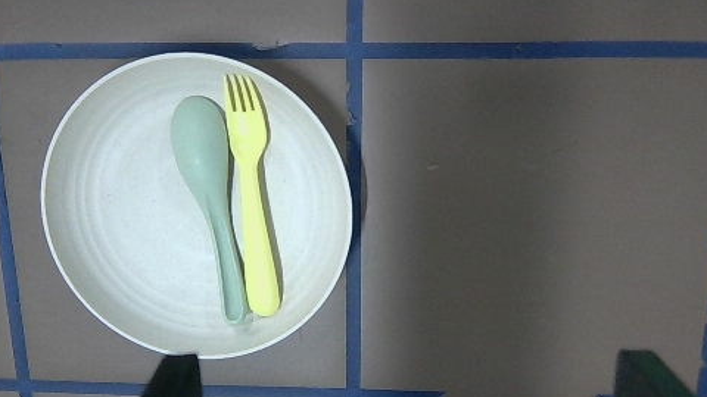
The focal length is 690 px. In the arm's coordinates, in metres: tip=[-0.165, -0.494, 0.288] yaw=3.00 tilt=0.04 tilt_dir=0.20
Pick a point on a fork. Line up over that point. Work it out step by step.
Fork: at (242, 96)
Going straight down, the gripper lands at: (402, 165)
Offset right in the image ≈ -0.098 m
Offset up in the image ≈ 0.046 m
Image right, in the arm's axes = (cos(yaw), sin(yaw)) = (cos(3.00), sin(3.00)) = (-0.990, 0.141)
Image up, in the arm's axes = (-sin(yaw), cos(yaw)) = (-0.141, -0.990)
Move = offset right * image right + offset up * image up = -0.098 * (-0.990, 0.141) + 0.046 * (-0.141, -0.990) = (0.091, -0.059) m
New position = tip + move = (-0.165, -0.494) + (0.091, -0.059) = (-0.074, -0.553) m
Length of the move = sqrt(0.091^2 + (-0.059)^2) = 0.108 m
Lined up before moving (within 0.02 m)? 0.108 >= 0.02, so no
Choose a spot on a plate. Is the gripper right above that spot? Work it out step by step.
Plate: at (127, 231)
Going straight down, the gripper lands at: (402, 165)
Offset right in the image ≈ -0.184 m
Offset up in the image ≈ -0.044 m
Image right, in the arm's axes = (cos(yaw), sin(yaw)) = (cos(3.00), sin(3.00)) = (-0.990, 0.141)
Image up, in the arm's axes = (-sin(yaw), cos(yaw)) = (-0.141, -0.990)
Move = offset right * image right + offset up * image up = -0.184 * (-0.990, 0.141) + (-0.044) * (-0.141, -0.990) = (0.188, 0.018) m
New position = tip + move = (-0.165, -0.494) + (0.188, 0.018) = (0.023, -0.476) m
Length of the move = sqrt(0.188^2 + 0.018^2) = 0.189 m
Lined up (within 0.02 m)? 0.189 >= 0.02, so no
